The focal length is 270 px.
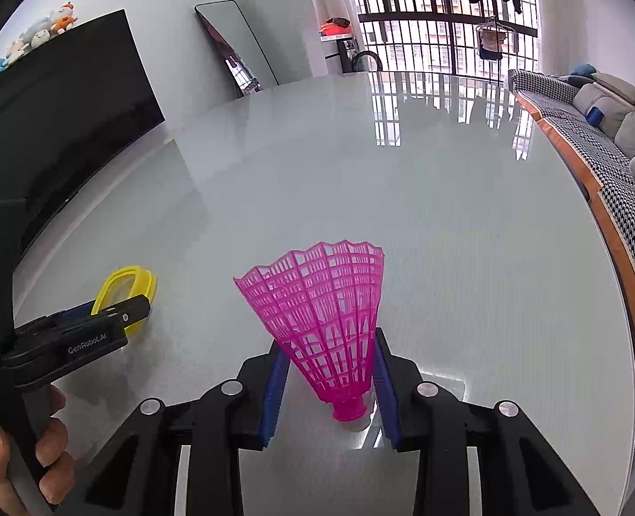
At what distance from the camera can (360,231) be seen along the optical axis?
20.7 centimetres

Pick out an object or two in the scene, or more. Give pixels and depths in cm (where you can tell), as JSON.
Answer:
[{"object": "checked sofa", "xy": [617, 149]}, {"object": "dark TV", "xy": [61, 113]}, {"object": "pink plastic shuttlecock", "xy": [323, 318], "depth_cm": 9.3}, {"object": "leaning mirror", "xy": [234, 42]}]

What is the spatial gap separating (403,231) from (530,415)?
15.3 centimetres

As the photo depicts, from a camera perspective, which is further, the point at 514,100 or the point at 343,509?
the point at 514,100

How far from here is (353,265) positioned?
10.3 centimetres

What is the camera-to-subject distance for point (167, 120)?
130.9cm

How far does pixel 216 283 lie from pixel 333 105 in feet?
1.410

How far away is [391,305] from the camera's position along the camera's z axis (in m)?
0.158

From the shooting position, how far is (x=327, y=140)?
347 mm

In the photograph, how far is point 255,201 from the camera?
0.893ft

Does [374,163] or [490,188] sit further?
[374,163]

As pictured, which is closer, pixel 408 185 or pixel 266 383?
pixel 266 383

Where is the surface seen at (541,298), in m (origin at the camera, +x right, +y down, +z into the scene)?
(0.145, 0.024, 0.132)

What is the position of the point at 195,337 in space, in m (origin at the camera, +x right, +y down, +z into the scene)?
(-0.085, 0.054, 0.171)

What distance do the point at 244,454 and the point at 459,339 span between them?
133 mm

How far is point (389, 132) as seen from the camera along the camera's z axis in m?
0.333

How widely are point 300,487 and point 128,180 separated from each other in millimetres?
658

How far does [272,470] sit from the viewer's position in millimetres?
104
